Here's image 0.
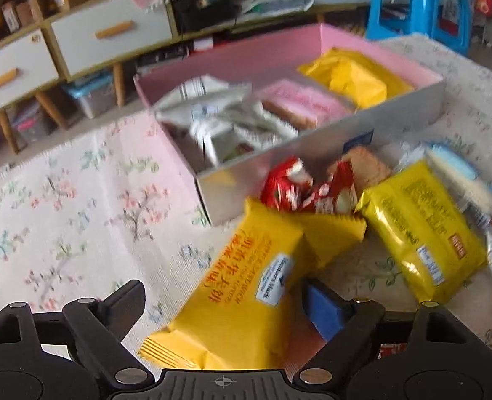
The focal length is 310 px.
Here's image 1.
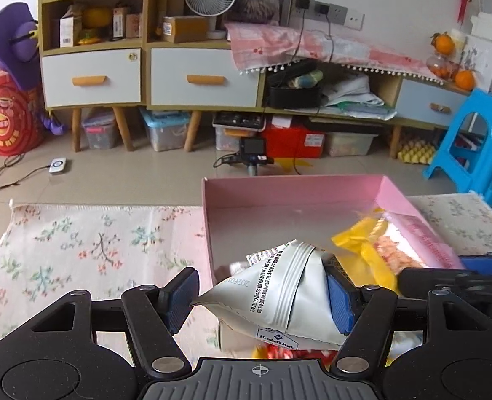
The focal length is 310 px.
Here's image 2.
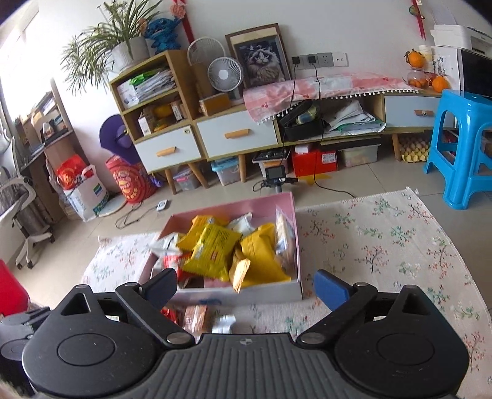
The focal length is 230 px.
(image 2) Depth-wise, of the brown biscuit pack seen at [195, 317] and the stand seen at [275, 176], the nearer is the brown biscuit pack.
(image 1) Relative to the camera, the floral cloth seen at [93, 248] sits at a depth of thirty-two centimetres.
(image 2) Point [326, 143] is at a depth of one hundred two centimetres.
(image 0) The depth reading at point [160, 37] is ninety-one centimetres.
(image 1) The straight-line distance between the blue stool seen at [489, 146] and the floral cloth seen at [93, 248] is one hundred nineteen centimetres.
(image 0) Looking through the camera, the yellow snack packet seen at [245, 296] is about thirteen centimetres away.
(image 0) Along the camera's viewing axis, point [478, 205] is seventeen centimetres out.
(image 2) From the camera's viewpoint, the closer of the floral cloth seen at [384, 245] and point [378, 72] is the floral cloth seen at [384, 245].
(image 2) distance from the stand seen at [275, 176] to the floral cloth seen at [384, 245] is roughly seventy-one centimetres
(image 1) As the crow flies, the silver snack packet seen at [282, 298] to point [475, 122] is one hundred fifty-six centimetres.
